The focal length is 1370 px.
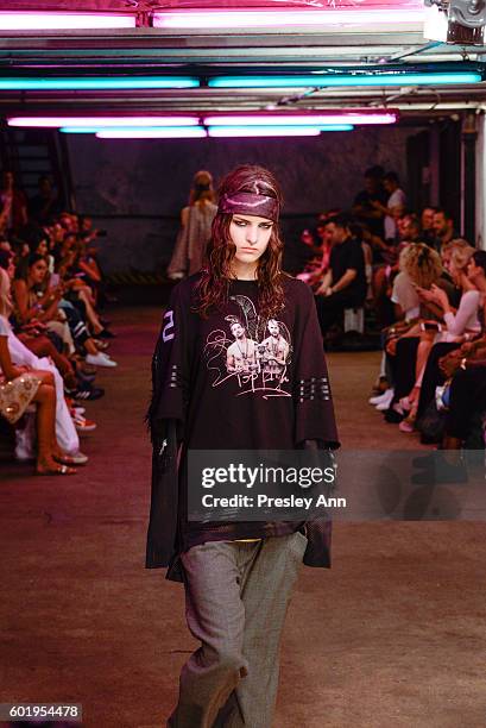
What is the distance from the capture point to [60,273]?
13648mm

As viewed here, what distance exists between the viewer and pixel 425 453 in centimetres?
899

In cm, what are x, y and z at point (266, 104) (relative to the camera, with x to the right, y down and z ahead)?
(19, -212, 1116)

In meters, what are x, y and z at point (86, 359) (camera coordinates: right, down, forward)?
(-1.59, -0.04, 13.82)

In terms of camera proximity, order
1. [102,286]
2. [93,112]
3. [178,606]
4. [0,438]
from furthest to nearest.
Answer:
[102,286], [93,112], [0,438], [178,606]

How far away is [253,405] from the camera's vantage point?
352 cm

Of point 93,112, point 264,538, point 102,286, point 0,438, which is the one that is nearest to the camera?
point 264,538

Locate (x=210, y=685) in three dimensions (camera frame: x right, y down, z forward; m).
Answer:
(-0.08, 0.81, 3.44)

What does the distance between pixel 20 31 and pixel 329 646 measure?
282cm

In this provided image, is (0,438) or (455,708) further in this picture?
(0,438)

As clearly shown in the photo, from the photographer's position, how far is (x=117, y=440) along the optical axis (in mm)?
9797

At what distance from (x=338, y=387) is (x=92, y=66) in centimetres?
573

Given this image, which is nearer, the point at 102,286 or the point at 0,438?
the point at 0,438

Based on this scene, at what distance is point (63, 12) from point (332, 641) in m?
2.71

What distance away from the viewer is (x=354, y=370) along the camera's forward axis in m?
13.5

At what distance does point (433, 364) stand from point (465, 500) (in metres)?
1.89

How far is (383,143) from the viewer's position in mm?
21703

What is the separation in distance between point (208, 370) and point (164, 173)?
18503 millimetres

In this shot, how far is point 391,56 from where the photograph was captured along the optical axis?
269 inches

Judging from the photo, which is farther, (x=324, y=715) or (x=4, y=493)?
(x=4, y=493)

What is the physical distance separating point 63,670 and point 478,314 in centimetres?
506

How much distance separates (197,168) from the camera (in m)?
21.7

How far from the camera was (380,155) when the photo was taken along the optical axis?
21.8 metres
